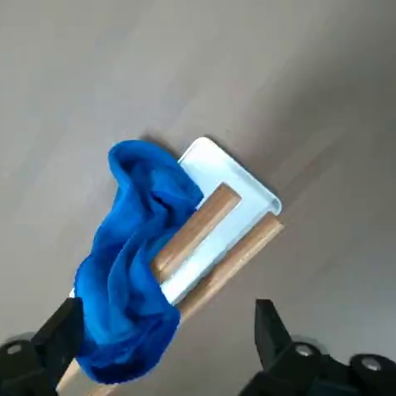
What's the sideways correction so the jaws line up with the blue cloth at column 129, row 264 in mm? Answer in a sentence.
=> The lateral offset of the blue cloth at column 129, row 264 from the gripper fingertips is 32 mm to the left.
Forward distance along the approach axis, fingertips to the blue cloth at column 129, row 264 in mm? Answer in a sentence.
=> Projected onto the approach axis, the distance from the fingertips to the blue cloth at column 129, row 264 comes to 59 mm.
